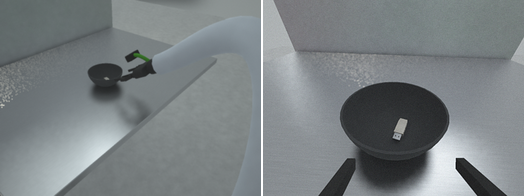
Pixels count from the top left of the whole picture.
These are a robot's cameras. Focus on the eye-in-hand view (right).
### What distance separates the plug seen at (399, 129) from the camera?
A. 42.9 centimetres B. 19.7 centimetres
B. 19.7 centimetres

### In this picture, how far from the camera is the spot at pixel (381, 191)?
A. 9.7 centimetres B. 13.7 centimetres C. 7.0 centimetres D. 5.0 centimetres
B. 13.7 centimetres

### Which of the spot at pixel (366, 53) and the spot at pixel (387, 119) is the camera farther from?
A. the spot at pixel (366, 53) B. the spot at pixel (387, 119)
A. the spot at pixel (366, 53)

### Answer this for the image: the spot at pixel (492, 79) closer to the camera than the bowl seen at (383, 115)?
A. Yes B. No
B. No

